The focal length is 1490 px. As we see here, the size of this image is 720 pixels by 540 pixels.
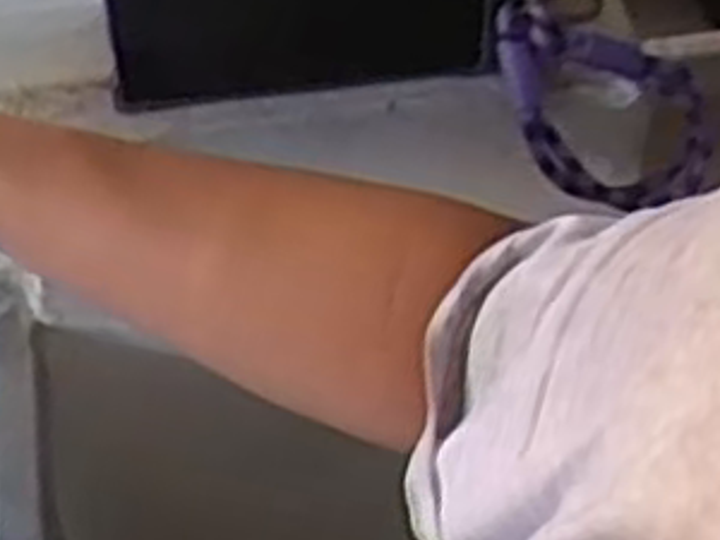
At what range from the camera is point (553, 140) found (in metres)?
0.673

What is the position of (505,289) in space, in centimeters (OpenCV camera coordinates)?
(4.2, 0.6, 43.5)

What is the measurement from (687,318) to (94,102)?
42.4cm

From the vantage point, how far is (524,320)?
40.9cm

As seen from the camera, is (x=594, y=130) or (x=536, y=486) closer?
(x=536, y=486)

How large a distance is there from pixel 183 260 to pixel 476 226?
0.097 meters

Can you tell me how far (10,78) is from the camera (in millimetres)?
667

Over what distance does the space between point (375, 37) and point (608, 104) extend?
1.222 feet

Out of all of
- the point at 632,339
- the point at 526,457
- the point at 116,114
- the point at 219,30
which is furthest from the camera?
the point at 219,30

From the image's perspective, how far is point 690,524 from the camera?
25.8 centimetres

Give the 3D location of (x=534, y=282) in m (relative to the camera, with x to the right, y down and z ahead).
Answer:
(0.048, 0.003, 0.417)

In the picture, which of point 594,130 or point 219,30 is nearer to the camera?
point 594,130

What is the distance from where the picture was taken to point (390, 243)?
0.485 m

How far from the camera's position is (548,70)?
0.676 m

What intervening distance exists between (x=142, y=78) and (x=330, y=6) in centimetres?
13.4

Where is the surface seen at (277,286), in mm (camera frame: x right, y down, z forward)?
(-26, 5, 476)

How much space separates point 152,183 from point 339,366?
9.4 cm

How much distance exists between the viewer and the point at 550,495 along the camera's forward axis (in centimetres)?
33.9

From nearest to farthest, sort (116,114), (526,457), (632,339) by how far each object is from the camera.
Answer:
(632,339) → (526,457) → (116,114)

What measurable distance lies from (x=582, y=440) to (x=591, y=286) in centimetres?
5.7

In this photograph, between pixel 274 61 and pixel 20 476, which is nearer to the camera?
pixel 20 476

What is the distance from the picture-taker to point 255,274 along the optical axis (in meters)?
0.477

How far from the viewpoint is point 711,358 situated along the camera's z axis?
0.924 feet
